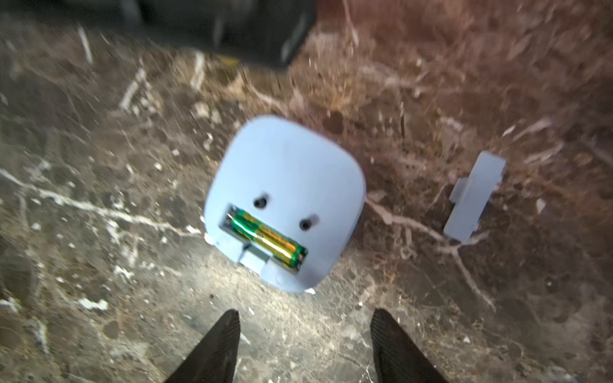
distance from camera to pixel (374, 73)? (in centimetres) Somewhere near 15.8 cm.
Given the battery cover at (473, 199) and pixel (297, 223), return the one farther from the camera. That's the battery cover at (473, 199).
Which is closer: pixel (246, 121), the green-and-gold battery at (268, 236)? The green-and-gold battery at (268, 236) is closer to the camera.
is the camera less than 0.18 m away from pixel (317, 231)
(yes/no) Yes
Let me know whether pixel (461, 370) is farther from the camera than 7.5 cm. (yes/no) Yes
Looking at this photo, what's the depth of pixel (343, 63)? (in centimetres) About 16.1 cm from the camera.
